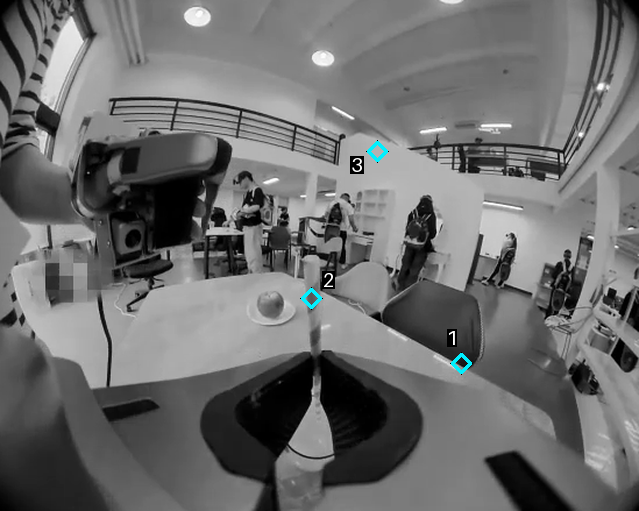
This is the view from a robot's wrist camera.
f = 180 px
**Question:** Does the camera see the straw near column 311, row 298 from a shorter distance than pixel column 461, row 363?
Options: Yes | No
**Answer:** Yes

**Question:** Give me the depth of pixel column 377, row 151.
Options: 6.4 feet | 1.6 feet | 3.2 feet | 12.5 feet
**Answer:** 12.5 feet

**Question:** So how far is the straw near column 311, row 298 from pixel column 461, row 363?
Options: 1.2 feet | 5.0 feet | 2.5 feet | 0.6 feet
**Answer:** 2.5 feet

